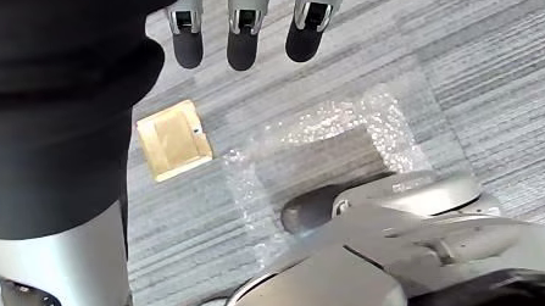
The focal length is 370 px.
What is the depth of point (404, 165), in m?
0.578
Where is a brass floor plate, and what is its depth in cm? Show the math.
Pixel: (171, 139)
Endpoints: (161, 110), (185, 171)
Size in the image = sqrt((185 - 161)**2 + (171 - 110)**2) = 66 px
Real size ~ 11.6 cm
Depth = focal length * real size / size in the image = 370 * 11.6 / 66 = 65.0 cm
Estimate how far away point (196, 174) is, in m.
0.630
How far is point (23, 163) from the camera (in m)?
0.052
